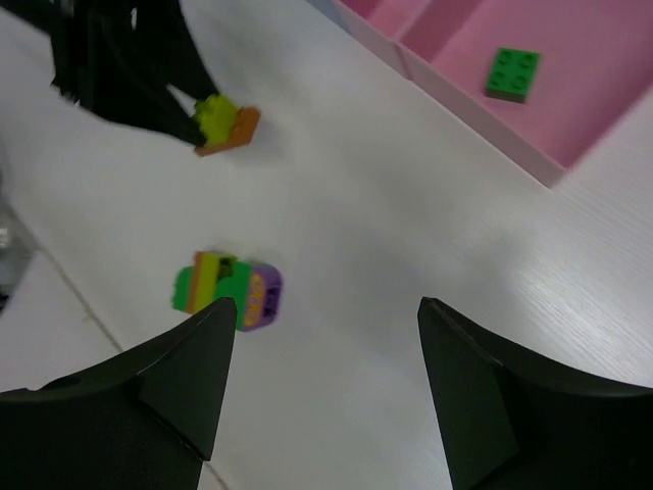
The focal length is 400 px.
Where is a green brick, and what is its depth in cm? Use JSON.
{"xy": [513, 74], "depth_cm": 30.0}
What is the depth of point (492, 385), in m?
0.08
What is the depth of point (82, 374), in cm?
8.1
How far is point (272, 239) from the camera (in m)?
0.40
